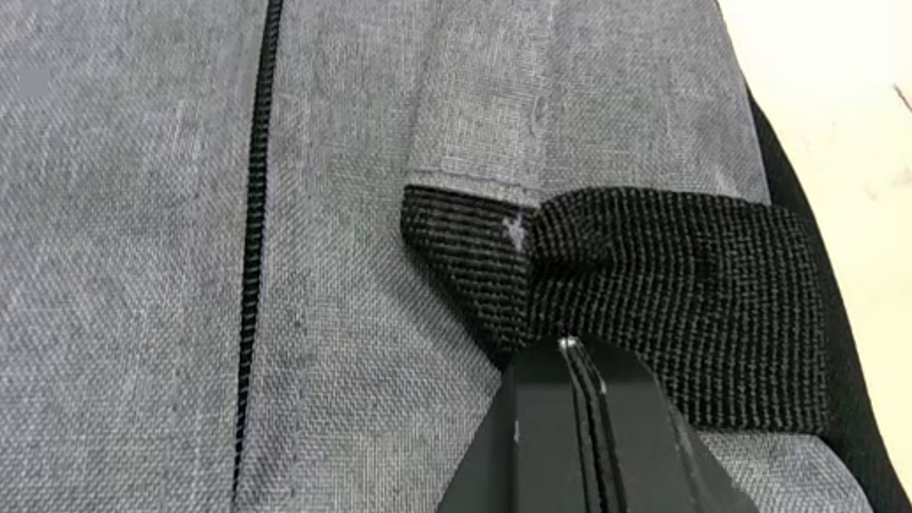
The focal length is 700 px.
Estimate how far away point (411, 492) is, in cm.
8.5
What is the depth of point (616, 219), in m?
0.111
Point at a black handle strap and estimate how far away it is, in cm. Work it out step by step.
Location: (692, 305)
Endpoints: (447, 290), (822, 321)
Apparent span = √((822 − 447)² + (321 − 290)²) = 376 px
Real span ≈ 5.7 cm
Depth = focal length × real span ÷ apparent span = 700 × 5.7 ÷ 376 = 10.6 cm
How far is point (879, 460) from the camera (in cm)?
10.0
